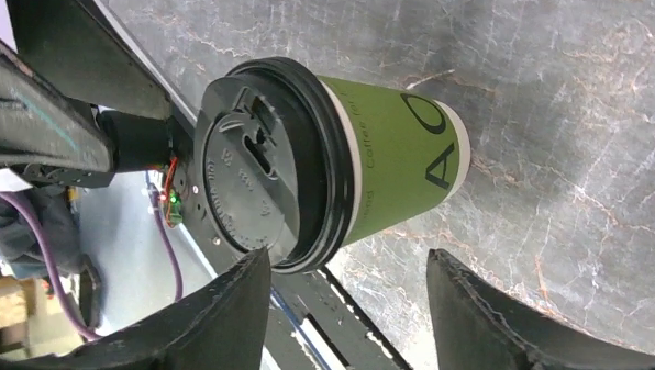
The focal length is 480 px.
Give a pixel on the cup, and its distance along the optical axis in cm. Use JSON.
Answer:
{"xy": [397, 165], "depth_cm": 19.9}

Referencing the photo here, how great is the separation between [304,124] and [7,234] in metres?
0.762

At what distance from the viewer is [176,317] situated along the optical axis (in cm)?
9.1

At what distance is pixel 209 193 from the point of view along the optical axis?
0.223 metres

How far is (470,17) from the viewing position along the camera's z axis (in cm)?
24.3

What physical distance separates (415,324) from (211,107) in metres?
0.183

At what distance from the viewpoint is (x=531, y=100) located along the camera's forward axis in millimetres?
223

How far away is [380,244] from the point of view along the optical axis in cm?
30.9

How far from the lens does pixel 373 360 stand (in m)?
0.326

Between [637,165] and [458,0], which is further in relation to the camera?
[458,0]

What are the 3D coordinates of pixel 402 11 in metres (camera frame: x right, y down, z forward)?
(0.044, -0.100, 0.276)

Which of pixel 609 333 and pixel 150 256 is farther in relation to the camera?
pixel 150 256

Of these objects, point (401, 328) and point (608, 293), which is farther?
point (401, 328)

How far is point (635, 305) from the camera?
0.197m

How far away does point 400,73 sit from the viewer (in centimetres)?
28.1

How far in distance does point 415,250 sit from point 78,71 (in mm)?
205

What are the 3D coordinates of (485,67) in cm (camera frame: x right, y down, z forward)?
(8.1, -6.0, 24.0)

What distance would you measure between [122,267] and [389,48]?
1.853 ft
